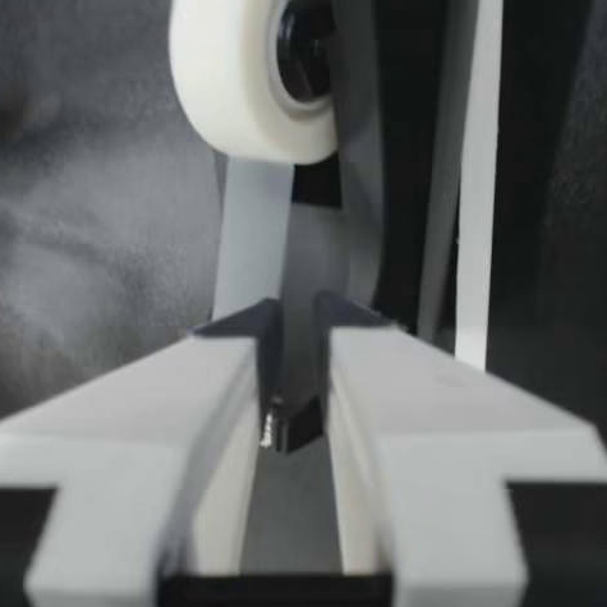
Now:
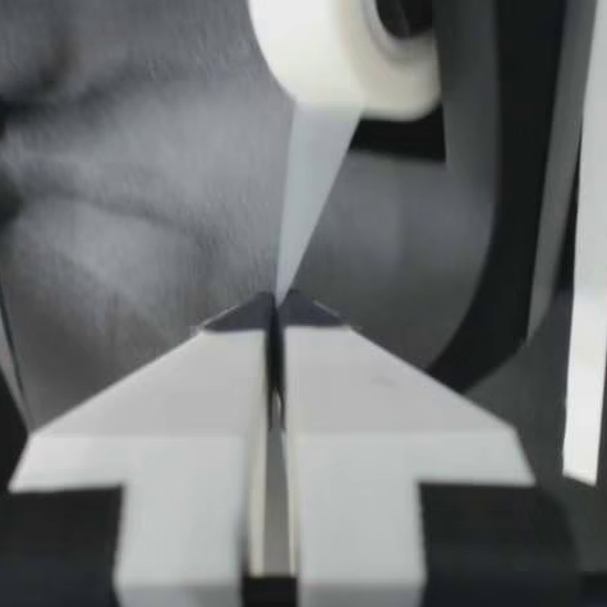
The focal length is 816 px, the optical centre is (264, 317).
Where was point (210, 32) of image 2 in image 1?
[140, 89]
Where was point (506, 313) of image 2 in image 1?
hidden
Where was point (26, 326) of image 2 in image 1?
out of view
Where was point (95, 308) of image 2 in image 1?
[20, 348]
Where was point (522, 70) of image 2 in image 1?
[406, 130]
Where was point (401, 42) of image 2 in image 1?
[303, 104]
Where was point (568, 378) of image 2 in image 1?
hidden
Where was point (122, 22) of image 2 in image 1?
[57, 77]
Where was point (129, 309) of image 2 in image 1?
[54, 349]
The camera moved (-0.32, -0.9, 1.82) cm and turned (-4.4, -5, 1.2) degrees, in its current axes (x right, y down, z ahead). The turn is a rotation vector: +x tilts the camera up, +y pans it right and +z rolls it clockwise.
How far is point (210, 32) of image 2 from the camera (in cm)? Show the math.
Same point in image 1: (140, 89)
Lens distortion: small
Corrected for the turn = (140, 89) rotated by (4.4, 5, -1.2) degrees = (204, 24)
Disparity in y = 24 - 32 = -8 px, too small to triangulate
Depth ≈ 25.8 cm
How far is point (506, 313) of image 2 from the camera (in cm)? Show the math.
Same point in image 1: hidden, so can't triangulate
Depth ≈ 17.9 cm
